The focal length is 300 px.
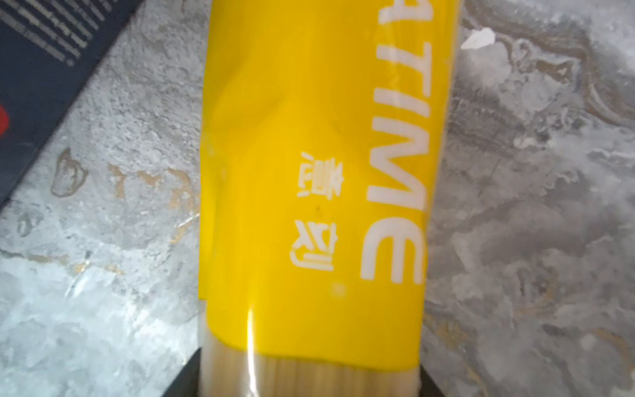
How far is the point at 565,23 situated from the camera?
116mm

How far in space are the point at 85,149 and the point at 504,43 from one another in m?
0.156

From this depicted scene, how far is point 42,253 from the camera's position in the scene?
9.8 centimetres

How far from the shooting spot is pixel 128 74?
0.345ft

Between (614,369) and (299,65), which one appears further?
(614,369)

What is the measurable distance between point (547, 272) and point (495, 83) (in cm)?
6.3

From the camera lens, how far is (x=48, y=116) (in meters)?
0.094

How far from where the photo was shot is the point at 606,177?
11.1 centimetres

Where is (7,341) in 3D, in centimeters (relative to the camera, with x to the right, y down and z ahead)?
(-10.6, 4.6, 9.5)

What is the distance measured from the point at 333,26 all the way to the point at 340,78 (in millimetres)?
11

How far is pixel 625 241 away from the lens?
11.0 centimetres

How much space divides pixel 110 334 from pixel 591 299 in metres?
0.160

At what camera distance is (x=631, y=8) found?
118 millimetres

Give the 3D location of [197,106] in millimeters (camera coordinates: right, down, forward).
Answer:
(-44, -31, 105)

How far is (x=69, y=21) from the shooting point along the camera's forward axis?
0.274ft

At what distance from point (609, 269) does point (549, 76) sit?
2.52 inches

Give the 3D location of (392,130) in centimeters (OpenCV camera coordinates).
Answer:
(1.6, -1.4, 6.5)

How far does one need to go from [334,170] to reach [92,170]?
93 millimetres

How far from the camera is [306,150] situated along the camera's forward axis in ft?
0.200

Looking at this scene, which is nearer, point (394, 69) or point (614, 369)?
point (394, 69)

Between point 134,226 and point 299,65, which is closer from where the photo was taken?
point 299,65
